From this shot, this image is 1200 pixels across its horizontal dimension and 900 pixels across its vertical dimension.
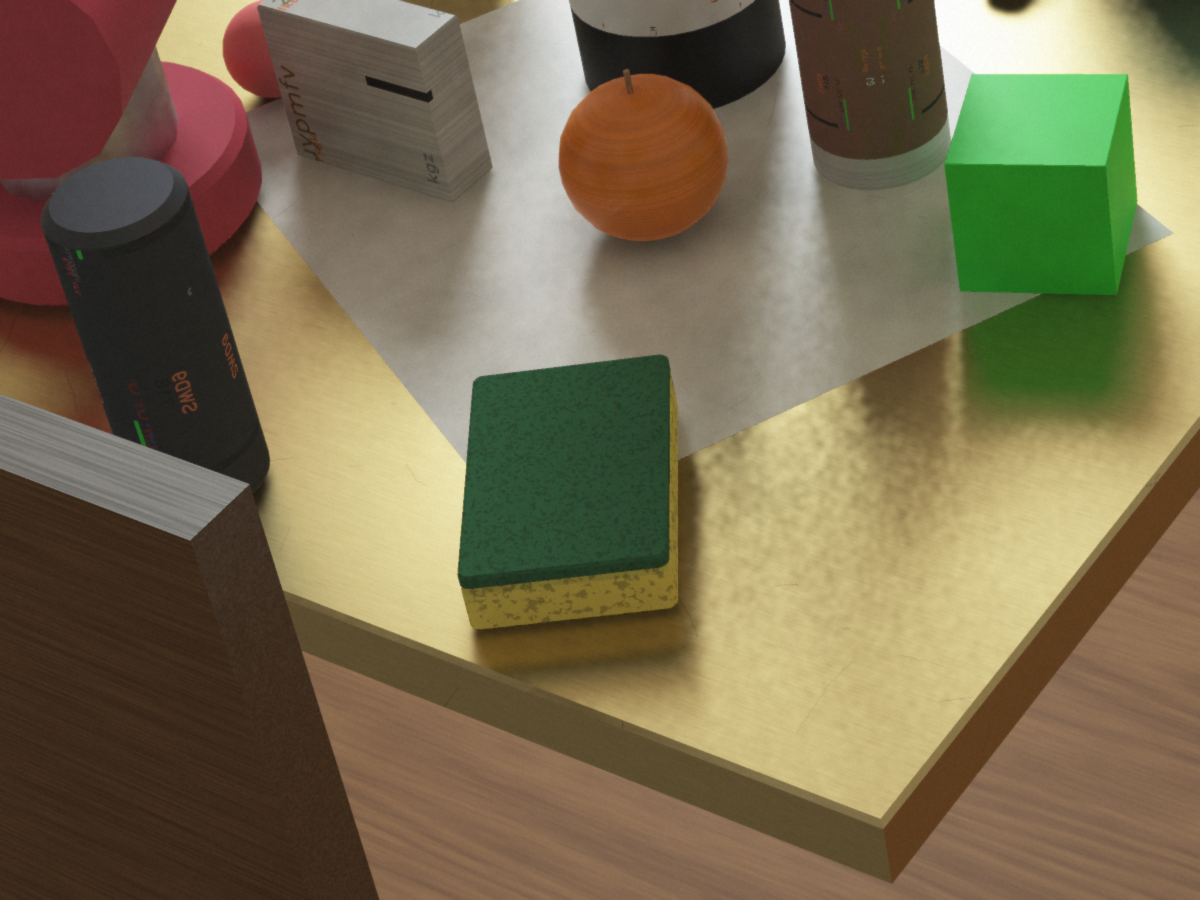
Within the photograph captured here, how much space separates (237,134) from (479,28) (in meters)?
0.148

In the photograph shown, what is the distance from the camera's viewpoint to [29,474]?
27.94 inches

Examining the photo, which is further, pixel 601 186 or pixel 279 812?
pixel 601 186

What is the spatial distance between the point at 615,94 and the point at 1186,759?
39.29 inches

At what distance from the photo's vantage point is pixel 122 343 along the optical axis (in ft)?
3.726

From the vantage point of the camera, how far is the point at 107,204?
112.2cm

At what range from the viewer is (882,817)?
3.346 feet

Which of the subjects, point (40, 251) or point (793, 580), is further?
point (40, 251)

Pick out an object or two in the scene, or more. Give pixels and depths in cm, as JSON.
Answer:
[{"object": "sponge", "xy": [571, 493], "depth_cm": 112.7}, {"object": "cube", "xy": [1042, 183], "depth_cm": 117.8}]

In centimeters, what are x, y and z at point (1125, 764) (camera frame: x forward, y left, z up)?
(211.6, -34.7, -20.8)

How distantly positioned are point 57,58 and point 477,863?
1008 millimetres

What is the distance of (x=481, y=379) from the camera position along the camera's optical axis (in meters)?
1.186

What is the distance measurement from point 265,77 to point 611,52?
157 mm

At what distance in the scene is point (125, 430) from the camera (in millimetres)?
1167

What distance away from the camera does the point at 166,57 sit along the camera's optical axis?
1.453 m

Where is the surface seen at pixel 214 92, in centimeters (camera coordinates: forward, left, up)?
(135.6, 16.3, 15.1)

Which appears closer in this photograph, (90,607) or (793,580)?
(90,607)

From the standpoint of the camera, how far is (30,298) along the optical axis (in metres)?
1.311
